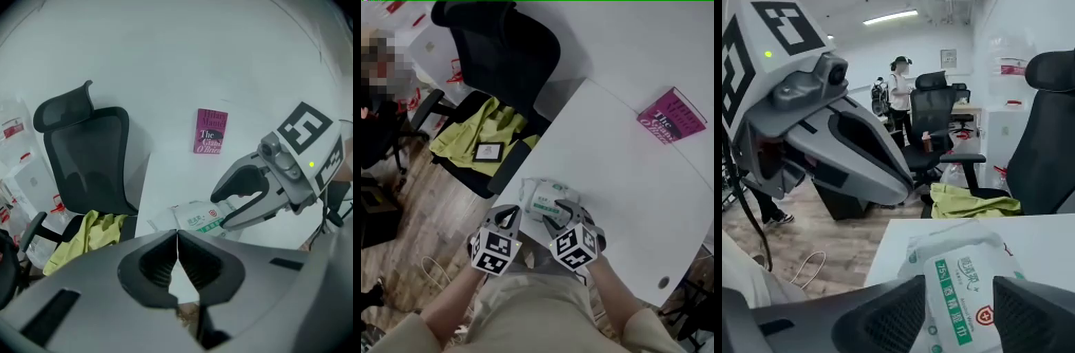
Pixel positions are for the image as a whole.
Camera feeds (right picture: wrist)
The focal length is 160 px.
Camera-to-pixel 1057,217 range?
180 mm.

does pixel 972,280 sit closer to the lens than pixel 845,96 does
Yes.

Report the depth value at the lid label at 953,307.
105 mm.

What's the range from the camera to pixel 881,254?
235 mm.

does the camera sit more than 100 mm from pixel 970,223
Yes.

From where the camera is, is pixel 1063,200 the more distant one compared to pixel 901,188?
Yes.

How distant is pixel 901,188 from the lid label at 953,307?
115 mm.

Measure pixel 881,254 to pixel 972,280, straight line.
152 mm.

